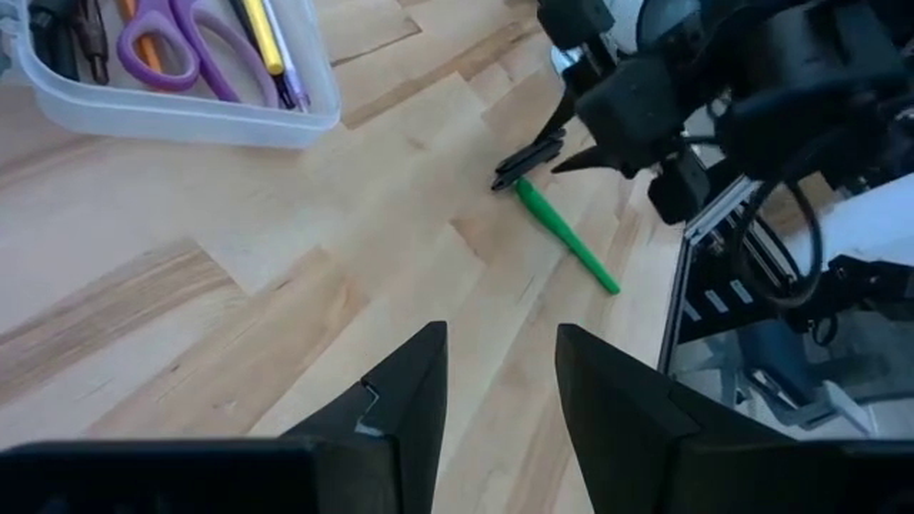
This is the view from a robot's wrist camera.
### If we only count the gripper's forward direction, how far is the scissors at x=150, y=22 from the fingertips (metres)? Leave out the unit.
0.156

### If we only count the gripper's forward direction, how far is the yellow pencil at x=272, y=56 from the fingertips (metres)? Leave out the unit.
0.193

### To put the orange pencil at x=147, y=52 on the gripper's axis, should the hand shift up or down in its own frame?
up

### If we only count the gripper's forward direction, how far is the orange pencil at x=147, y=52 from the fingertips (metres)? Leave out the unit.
0.151

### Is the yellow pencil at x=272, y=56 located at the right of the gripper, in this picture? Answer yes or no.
no

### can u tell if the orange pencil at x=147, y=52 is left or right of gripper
left

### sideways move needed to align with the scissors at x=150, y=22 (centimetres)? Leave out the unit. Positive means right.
-16.4

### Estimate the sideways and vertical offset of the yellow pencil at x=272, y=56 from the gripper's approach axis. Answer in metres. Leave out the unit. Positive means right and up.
[-0.120, 0.077]

